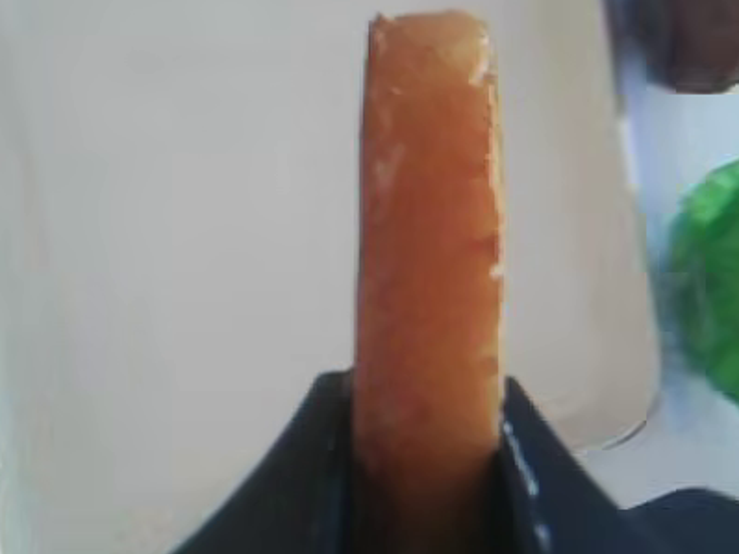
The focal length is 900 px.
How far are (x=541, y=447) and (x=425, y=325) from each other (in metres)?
0.019

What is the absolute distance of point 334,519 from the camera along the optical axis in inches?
3.41

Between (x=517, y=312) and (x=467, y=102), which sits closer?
(x=467, y=102)

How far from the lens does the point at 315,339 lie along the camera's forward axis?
1.108 feet

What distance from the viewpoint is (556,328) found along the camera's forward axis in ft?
1.230

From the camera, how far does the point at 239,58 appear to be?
0.325m

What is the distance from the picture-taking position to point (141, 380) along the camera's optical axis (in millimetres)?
316

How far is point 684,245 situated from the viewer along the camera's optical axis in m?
0.387

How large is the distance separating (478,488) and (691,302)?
320 mm

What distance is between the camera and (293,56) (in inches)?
13.07

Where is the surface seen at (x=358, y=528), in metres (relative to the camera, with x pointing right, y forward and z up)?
(-0.001, 0.096, -0.026)

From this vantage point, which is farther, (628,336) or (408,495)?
(628,336)

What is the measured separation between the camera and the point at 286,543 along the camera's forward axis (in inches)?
3.16

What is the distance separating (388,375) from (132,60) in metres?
0.251

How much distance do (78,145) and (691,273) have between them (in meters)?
0.251

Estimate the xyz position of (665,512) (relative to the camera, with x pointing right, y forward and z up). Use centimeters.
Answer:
(13.2, 41.1, -10.4)

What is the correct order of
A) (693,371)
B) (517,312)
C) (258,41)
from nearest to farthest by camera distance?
(258,41) < (517,312) < (693,371)

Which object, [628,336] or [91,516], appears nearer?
[91,516]

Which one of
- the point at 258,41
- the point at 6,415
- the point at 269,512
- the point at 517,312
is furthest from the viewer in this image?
the point at 517,312

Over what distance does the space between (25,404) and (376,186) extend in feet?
0.798

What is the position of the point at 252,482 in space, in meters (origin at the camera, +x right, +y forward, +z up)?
(-0.011, 0.091, -0.020)

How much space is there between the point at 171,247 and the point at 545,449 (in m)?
0.241

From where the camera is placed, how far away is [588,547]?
78mm
